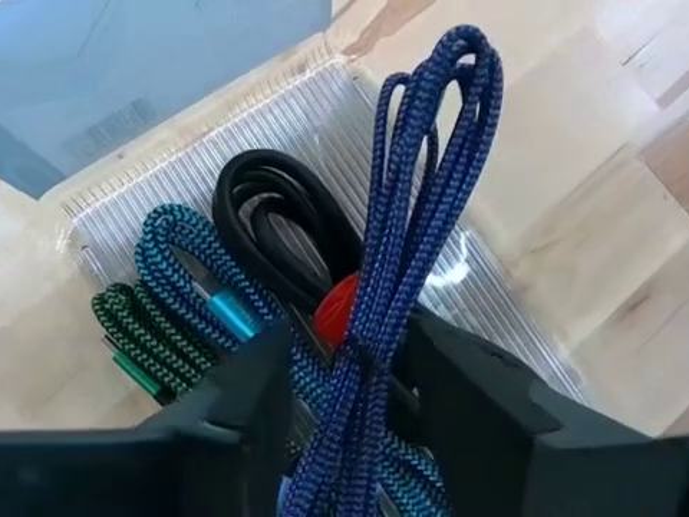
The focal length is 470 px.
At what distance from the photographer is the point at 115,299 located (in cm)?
14.2

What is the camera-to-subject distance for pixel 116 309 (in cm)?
14.1

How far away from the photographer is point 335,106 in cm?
16.6

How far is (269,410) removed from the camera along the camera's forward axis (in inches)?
2.90

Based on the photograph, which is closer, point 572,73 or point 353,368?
point 353,368

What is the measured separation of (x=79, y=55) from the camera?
0.514 feet

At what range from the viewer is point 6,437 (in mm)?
35

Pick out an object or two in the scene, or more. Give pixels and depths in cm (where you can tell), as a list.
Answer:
- purple cable (412, 187)
- bin (490, 287): 16.7 cm

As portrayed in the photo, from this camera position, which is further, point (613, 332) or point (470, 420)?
point (613, 332)

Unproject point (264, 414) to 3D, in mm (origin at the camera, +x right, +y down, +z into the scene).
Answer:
(-12, 24, 70)

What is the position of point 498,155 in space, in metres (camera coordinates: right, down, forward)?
(0.056, -0.038, 0.173)

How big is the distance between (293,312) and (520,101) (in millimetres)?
115

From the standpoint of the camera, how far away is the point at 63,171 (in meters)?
0.15

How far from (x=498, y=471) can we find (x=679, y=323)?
0.15 m

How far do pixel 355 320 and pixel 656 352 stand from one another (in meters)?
0.13

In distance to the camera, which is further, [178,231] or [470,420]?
[178,231]

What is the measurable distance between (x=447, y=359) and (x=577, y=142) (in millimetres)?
131

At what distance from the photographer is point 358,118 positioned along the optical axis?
166mm
